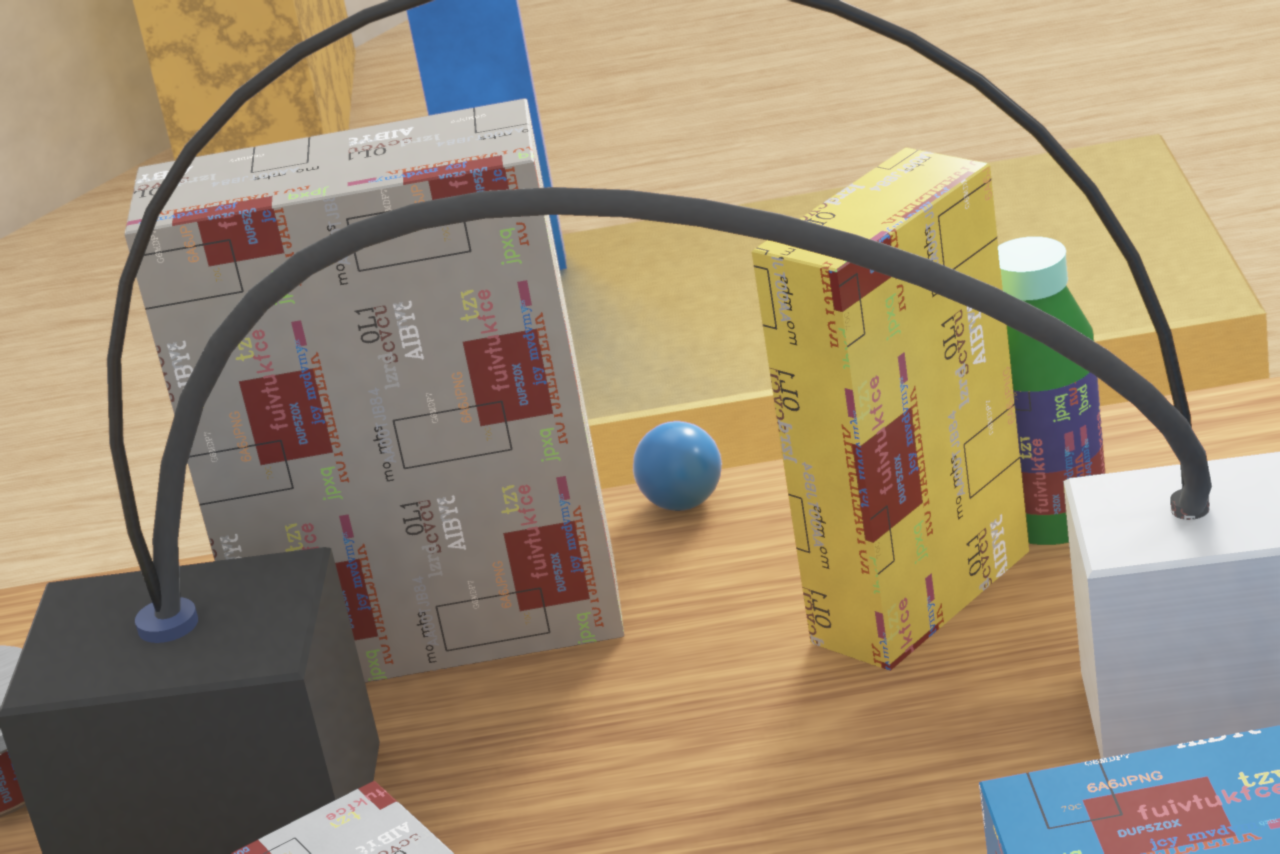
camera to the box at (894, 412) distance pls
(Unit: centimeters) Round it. The box at (894, 412) is at a depth of 103cm.
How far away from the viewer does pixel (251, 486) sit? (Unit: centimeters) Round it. Looking through the camera, pixel (251, 486) is about 107cm away.
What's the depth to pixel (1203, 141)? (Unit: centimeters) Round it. Pixel (1203, 141) is at a depth of 332cm.
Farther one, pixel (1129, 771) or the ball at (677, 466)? Measured from the camera, the farther of pixel (1129, 771) and the ball at (677, 466) is the ball at (677, 466).
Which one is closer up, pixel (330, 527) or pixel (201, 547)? The nearer to the camera, of pixel (330, 527) and pixel (201, 547), is pixel (330, 527).
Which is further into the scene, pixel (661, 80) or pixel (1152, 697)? From the camera's viewpoint, the farther of pixel (661, 80) and pixel (1152, 697) is pixel (661, 80).
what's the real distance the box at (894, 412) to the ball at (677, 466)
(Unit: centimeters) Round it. The Euclidean distance from the box at (894, 412) to the ball at (677, 466) measures 17cm.
